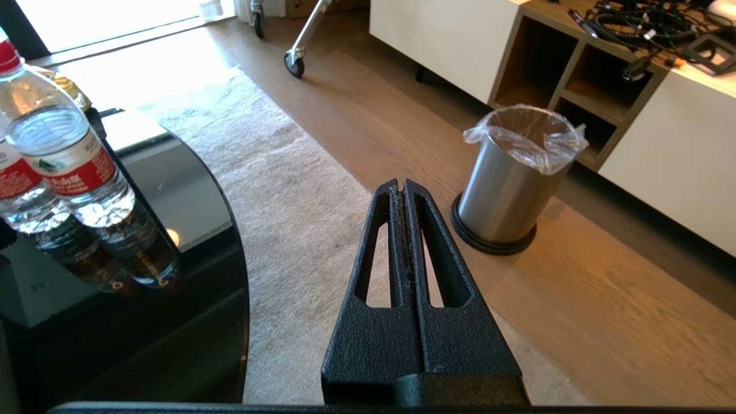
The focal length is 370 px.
[request] Which one is farther, camera-wise: point x=546, y=128 or point x=421, y=120?
[reply] point x=421, y=120
[request] Which one is farther, camera-wise: point x=309, y=137 or the trash bin located at x=509, y=189?
[reply] point x=309, y=137
[request] Which one is farther, camera-wise: point x=306, y=298 or point x=388, y=151?
[reply] point x=388, y=151
[request] Which one is farther, camera-wise: point x=217, y=304 or point x=271, y=96?
[reply] point x=271, y=96
[request] What's the straight distance from point x=421, y=120 over to point x=546, y=128? (in millimeters)
[reply] 540
